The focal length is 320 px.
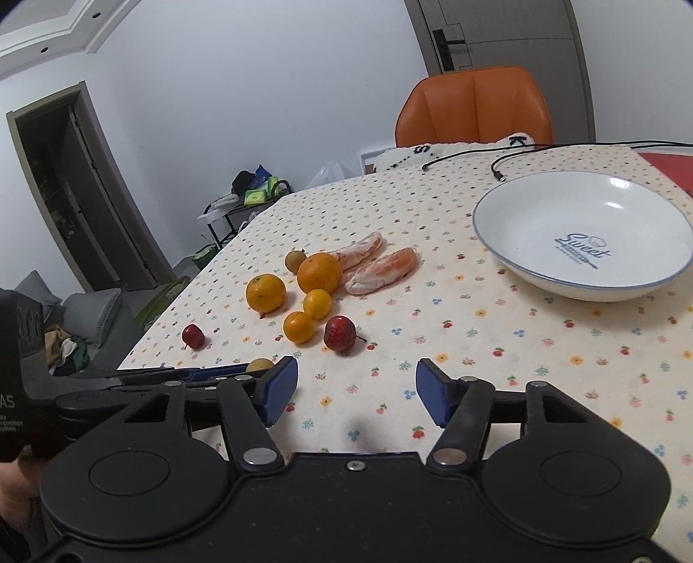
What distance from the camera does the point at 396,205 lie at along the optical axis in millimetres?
426

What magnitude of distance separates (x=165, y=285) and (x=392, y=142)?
88.35 inches

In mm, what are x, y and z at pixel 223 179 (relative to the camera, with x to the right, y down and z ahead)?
(-934, -752, 2049)

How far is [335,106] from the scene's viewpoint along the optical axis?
5.250 ft

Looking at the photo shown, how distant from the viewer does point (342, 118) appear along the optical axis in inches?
64.34

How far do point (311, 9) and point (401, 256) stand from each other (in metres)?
1.781

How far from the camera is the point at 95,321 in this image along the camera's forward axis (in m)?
1.166

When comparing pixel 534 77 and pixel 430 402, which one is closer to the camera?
pixel 430 402

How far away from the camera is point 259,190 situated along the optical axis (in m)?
1.836

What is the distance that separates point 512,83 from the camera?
2.178 ft

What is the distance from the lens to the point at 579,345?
0.165 meters

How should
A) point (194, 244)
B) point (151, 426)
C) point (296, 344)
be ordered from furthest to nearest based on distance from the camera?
point (194, 244) → point (296, 344) → point (151, 426)

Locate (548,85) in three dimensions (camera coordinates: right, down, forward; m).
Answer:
(0.983, -1.033, 1.204)

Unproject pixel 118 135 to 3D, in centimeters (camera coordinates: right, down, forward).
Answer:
(-197.6, -125.2, 193.0)

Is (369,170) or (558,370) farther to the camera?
(369,170)

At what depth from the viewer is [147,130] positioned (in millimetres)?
1909

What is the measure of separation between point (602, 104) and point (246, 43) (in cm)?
196.4

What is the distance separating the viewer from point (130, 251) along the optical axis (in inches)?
94.02

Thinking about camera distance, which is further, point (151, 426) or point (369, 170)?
point (369, 170)

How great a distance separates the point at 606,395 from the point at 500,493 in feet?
0.481

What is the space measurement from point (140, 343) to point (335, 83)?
1671mm

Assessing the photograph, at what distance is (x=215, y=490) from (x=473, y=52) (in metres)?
1.792

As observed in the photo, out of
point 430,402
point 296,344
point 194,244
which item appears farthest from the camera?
point 194,244
